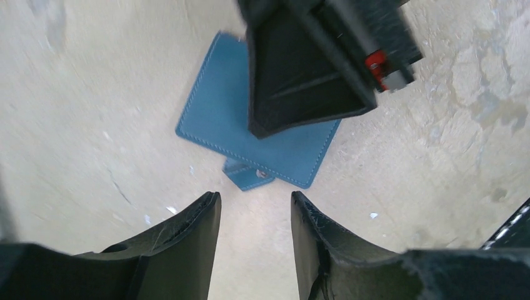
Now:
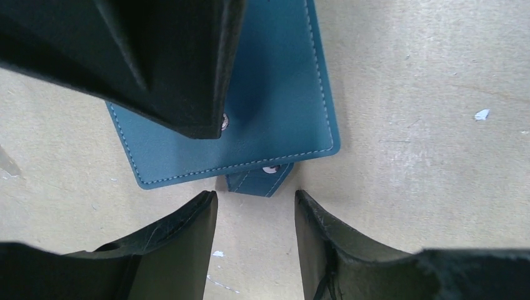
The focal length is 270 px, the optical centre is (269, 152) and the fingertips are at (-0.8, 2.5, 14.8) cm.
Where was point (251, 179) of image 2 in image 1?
[243, 173]
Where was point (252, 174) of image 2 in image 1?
[247, 170]
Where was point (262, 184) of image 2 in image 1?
[246, 179]
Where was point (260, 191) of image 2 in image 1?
[242, 183]
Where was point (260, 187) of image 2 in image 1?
[244, 181]
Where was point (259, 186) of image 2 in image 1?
[244, 180]
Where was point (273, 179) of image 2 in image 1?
[255, 180]
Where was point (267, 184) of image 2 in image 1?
[249, 181]
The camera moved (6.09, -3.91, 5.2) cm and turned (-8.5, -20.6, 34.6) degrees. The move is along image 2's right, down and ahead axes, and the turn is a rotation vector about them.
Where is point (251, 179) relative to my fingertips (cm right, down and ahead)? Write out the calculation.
Same point in image 1: (243, 173)
Lens distortion: small
Corrected for the turn = (243, 173) rotated by (8.5, 20.6, -34.6) degrees = (341, 117)
Parallax in x = 341 - 251 = 90 px
Pixels from centre = 341 - 269 = 72 px
Depth = (focal length · move right - pixels from centre · move ahead) / parallax = (270 · 6.09 - 72 · 5.2) / 90 = (1644.3 - 374.4) / 90 = 1269.9 / 90 = 14.1 cm
Right of the camera = (x - centre x) · depth / focal length = (251 - 269) · 14.1 / 270 = -0.9 cm
Down from the camera = (y - centre y) · depth / focal length = (179 - 152) · 14.1 / 270 = 1.4 cm
Offset = (right, down, depth) - fingertips = (-0.9, 1.4, 14.1) - (-0.8, 2.5, 14.8) = (-0.1, -1.1, -0.7) cm
Between the fingers? maybe
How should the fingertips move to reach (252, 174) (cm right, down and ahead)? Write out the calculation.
Same point in image 1: (247, 170)
Lens distortion: small
Corrected for the turn = (247, 170) rotated by (8.5, 20.6, -34.6) degrees = (343, 112)
Parallax in x = 343 - 252 = 91 px
Pixels from centre = 343 - 269 = 74 px
Depth = (focal length · move right - pixels from centre · move ahead) / parallax = (270 · 6.09 - 74 · 5.2) / 91 = (1644.3 - 384.8) / 91 = 1259.5 / 91 = 13.8 cm
Right of the camera = (x - centre x) · depth / focal length = (252 - 269) · 13.8 / 270 = -0.9 cm
Down from the camera = (y - centre y) · depth / focal length = (174 - 152) · 13.8 / 270 = 1.1 cm
Offset = (right, down, depth) - fingertips = (-0.9, 1.1, 13.8) - (-0.8, 2.5, 14.8) = (-0.1, -1.4, -1.0) cm
Between the fingers? maybe
